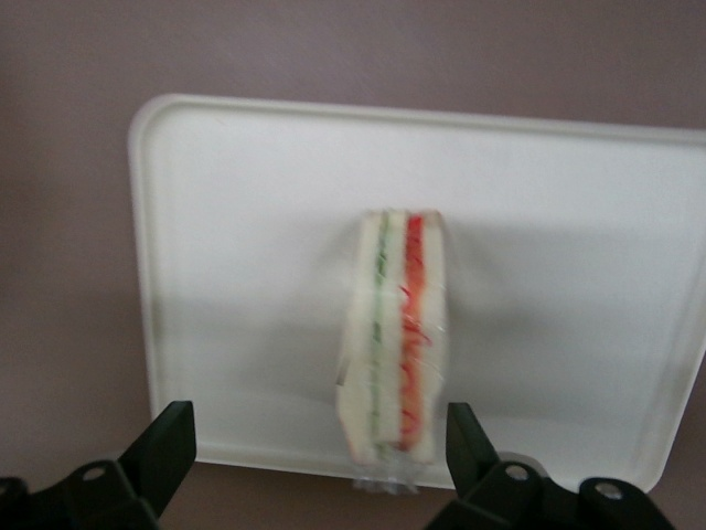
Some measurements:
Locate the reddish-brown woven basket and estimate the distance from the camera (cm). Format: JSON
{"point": null, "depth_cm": null}
At which pixel can you see a cream tray, and how far away, in cm? Format: JSON
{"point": [243, 221], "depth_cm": 27.9}
Robot: what's my move to the sandwich at (397, 331) in my own frame, on all axes (cm)? Format: JSON Positive means right and up and forward.
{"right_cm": 3.4, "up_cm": 1.1, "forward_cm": 6.0}
